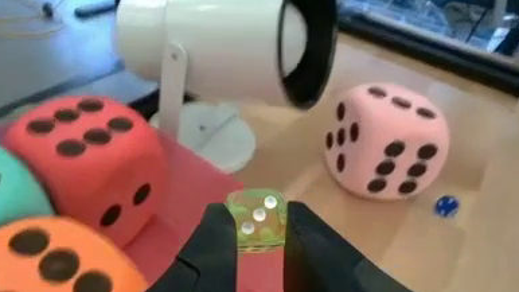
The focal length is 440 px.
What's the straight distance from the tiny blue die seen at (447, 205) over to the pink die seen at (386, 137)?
9.4 centimetres
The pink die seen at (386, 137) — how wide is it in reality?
9.3 centimetres
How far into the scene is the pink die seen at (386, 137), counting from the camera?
34.2 centimetres
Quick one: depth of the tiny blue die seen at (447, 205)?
37.5 centimetres
